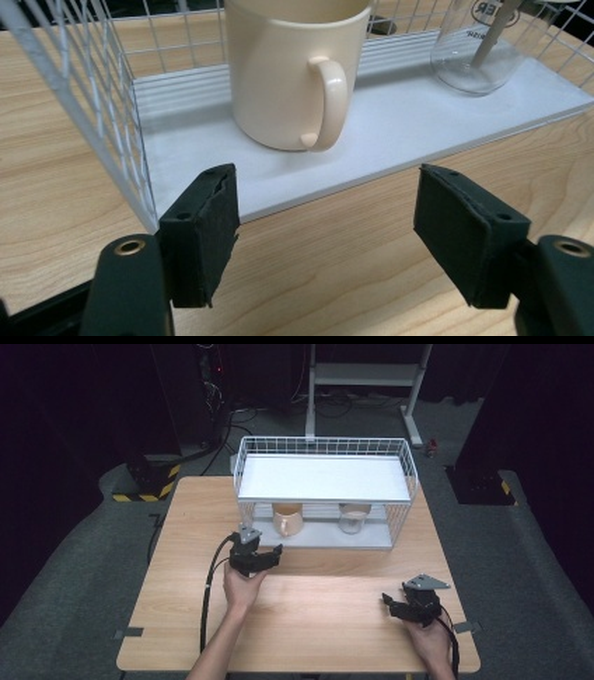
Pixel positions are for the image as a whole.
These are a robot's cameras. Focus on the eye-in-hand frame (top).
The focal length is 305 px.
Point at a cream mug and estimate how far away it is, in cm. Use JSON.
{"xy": [281, 69], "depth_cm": 15.6}
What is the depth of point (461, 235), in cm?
7.7
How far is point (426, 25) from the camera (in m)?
0.352
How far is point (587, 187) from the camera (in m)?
0.237
